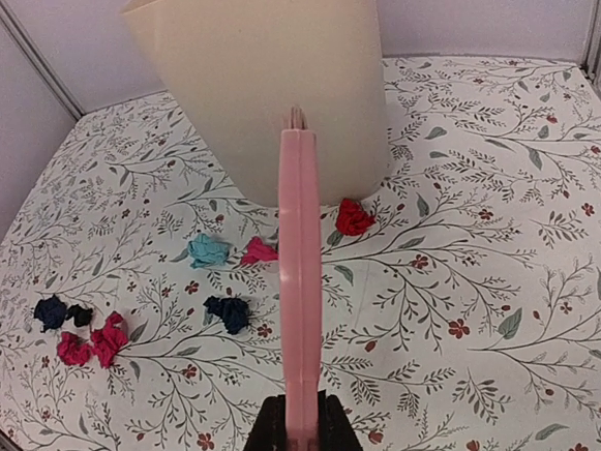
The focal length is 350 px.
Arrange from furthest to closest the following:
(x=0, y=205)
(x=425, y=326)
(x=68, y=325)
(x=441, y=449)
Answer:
(x=0, y=205) > (x=68, y=325) > (x=425, y=326) > (x=441, y=449)

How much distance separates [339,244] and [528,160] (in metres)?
0.25

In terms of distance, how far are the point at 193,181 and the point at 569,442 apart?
0.53 m

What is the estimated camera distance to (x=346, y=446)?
6.5cm

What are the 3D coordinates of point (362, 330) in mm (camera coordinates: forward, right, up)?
(302, 55, -94)

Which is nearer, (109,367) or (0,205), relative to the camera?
(109,367)

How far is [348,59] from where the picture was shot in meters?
0.23

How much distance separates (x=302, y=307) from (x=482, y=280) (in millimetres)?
278

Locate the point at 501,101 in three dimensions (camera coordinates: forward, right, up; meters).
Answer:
(0.417, 0.280, 0.173)

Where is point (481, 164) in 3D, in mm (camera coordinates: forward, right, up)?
(367, 209, 70)

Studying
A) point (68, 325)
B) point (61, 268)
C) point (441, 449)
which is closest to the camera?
point (441, 449)

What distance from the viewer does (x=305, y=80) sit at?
243mm

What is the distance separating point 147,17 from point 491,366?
380mm

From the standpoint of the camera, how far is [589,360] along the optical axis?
22.1 centimetres

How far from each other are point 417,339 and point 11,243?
74.5 cm

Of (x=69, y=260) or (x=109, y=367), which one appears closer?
(x=109, y=367)

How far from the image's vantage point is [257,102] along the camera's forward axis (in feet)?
0.87

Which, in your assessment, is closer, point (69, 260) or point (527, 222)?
point (527, 222)

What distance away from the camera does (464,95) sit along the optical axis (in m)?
0.44

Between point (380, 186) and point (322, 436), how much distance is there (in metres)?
0.34

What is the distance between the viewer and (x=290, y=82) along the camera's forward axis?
244mm

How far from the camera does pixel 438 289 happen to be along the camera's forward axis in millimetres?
304

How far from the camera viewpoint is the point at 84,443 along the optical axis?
29.3cm
